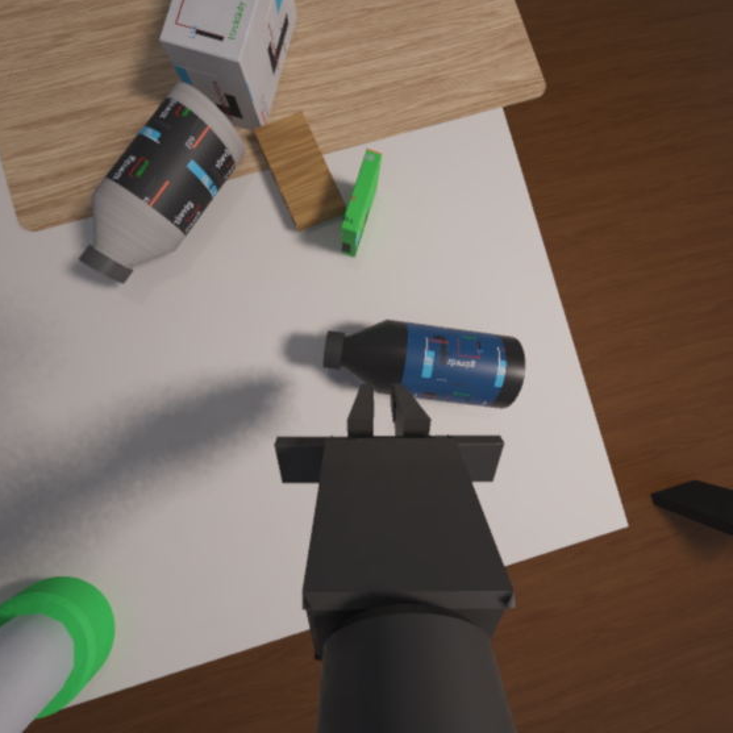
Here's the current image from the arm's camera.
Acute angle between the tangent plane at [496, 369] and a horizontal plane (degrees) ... 3
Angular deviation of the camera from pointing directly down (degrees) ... 5
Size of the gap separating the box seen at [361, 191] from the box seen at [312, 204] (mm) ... 7
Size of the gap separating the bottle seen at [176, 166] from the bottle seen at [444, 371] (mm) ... 142
